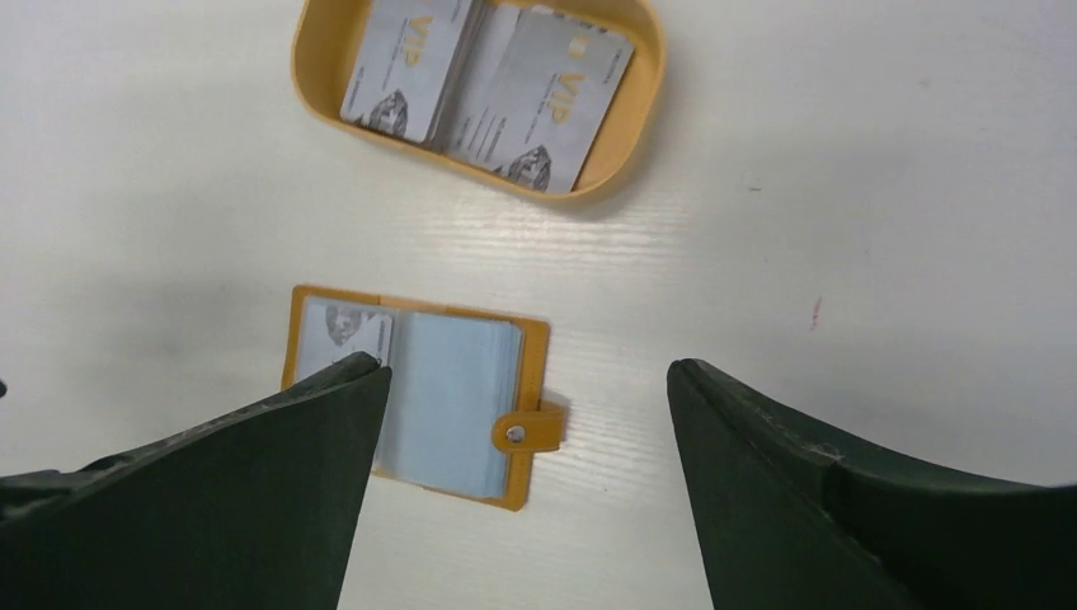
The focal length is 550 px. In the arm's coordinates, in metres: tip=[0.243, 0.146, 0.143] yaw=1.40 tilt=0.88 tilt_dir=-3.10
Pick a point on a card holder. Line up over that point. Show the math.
Card holder: at (517, 428)
Going straight down, the gripper lands at: (595, 332)
Offset right in the picture ~ -0.034 m
Offset up in the picture ~ -0.045 m
Picture right, in the arm's axes = (cos(yaw), sin(yaw)) = (cos(1.40), sin(1.40)) = (0.170, 0.985)
Picture up, in the arm's axes = (-sin(yaw), cos(yaw)) = (-0.985, 0.170)
Move = offset right * picture right + offset up * picture up = -0.034 * (0.170, 0.985) + (-0.045) * (-0.985, 0.170) = (0.039, -0.041) m
Target = tip + move = (0.243, 0.146) + (0.039, -0.041) = (0.282, 0.105) m
Length of the move = sqrt(0.039**2 + (-0.041)**2) = 0.057 m
Lined up to begin with (within 0.02 m)? 0.057 >= 0.02, so no
